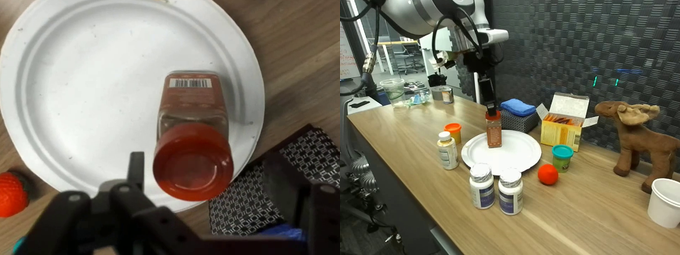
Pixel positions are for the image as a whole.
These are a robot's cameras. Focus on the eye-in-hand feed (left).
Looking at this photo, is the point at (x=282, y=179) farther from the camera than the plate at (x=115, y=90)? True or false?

false

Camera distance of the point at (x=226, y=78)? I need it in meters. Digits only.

0.238

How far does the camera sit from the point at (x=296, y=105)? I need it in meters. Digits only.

0.259

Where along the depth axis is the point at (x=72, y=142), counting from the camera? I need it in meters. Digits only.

0.288

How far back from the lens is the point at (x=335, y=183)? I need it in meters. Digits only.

0.219

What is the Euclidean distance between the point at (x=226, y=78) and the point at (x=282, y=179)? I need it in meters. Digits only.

0.110

